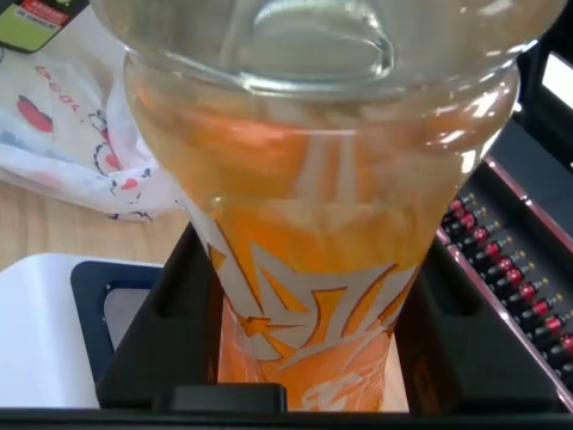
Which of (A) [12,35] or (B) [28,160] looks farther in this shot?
(A) [12,35]

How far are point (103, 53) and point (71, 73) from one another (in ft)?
0.212

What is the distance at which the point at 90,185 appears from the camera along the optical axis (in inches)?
8.75

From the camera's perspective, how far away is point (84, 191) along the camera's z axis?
22.1 cm

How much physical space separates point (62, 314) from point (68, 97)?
0.247 meters

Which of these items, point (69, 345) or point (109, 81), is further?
point (109, 81)

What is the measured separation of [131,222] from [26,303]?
159 millimetres

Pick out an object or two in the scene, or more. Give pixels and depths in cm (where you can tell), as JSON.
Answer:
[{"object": "scanner", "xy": [49, 346], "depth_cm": 10.9}, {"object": "cup", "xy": [312, 203]}]

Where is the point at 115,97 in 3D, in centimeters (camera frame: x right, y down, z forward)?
(-16.0, -11.0, 35.8)

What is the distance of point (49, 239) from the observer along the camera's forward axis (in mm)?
196

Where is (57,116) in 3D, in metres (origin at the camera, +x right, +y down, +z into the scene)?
(-0.164, -0.071, 0.273)

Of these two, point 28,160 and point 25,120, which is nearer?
point 28,160

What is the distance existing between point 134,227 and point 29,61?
5.95 inches

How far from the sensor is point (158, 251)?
27.7 cm

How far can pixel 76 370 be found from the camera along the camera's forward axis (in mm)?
108

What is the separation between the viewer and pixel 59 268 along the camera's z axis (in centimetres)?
12.4

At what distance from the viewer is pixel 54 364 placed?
0.107 meters

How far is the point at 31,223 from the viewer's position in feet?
0.630
